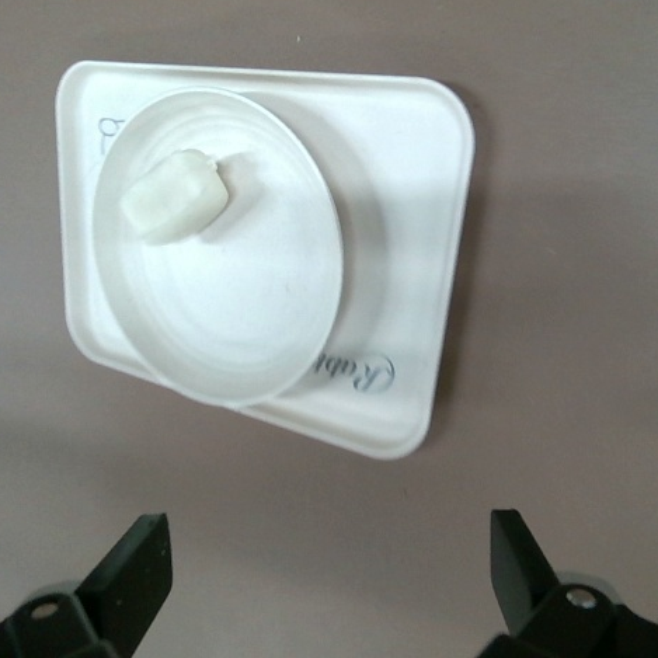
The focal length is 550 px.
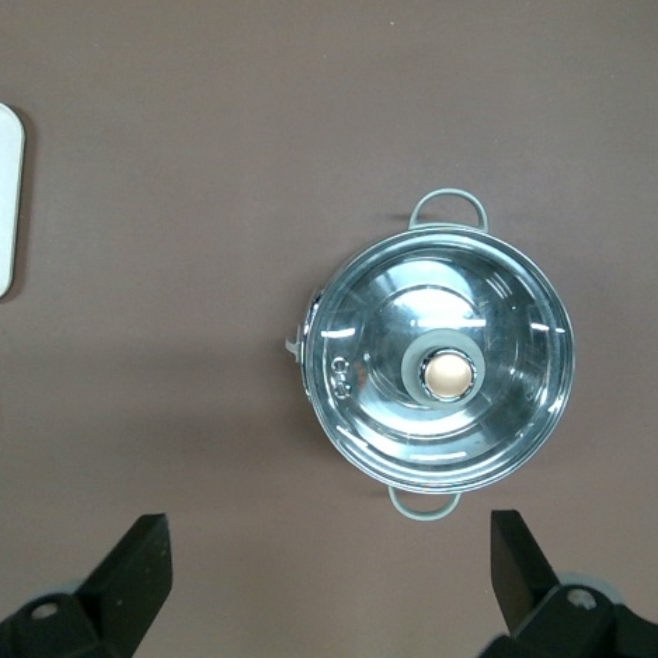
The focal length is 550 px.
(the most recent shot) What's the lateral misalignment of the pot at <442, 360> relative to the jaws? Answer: 79 mm to the right, approximately.
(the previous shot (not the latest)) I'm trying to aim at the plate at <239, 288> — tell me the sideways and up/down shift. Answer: Adjust 72 mm to the left and 60 mm up.
